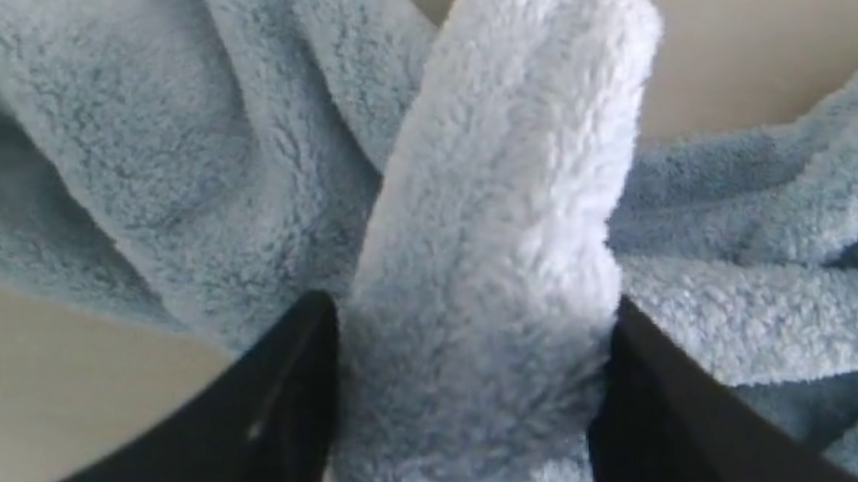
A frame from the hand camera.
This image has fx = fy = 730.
[request] To center the towel @ [503, 154] on the gripper's axis, what sideways and vertical motion is required (centimeters)?
[reply] 0.5 cm right, then 3.5 cm up
